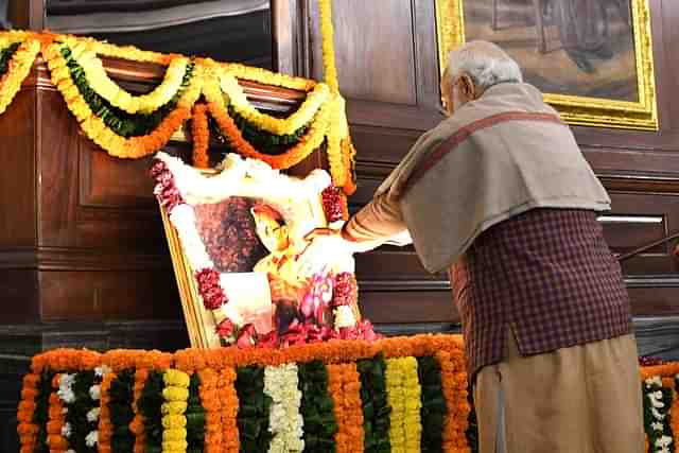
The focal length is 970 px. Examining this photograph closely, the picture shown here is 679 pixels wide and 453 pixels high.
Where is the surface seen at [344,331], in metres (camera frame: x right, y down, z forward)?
(0.02, 0.35, 3.26)

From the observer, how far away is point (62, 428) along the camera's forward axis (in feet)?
8.78

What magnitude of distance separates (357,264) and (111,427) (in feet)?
5.46

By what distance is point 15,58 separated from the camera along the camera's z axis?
10.1ft

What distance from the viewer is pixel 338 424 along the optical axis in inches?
103

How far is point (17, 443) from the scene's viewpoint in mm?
2969

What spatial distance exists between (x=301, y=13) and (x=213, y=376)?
206 centimetres

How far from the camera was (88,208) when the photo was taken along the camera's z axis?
318 centimetres

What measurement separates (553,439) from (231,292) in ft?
4.00

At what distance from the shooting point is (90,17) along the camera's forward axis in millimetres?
3889

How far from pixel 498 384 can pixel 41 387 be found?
1311mm

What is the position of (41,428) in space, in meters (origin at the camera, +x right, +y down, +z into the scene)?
(-0.85, 0.58, 2.77)

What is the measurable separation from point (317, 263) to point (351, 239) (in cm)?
39

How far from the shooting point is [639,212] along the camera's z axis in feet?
16.0

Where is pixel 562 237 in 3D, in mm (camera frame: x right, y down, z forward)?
(551, 26, 2393)

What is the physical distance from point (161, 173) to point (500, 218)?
1.26m

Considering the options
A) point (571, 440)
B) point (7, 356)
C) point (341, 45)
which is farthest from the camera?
point (341, 45)

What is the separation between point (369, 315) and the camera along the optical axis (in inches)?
157

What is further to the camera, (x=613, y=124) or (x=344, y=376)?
(x=613, y=124)

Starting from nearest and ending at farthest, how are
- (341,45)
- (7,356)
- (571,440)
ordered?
(571,440), (7,356), (341,45)

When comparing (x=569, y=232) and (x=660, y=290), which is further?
(x=660, y=290)

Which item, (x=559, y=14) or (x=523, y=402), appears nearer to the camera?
(x=523, y=402)

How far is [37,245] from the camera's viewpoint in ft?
10.00
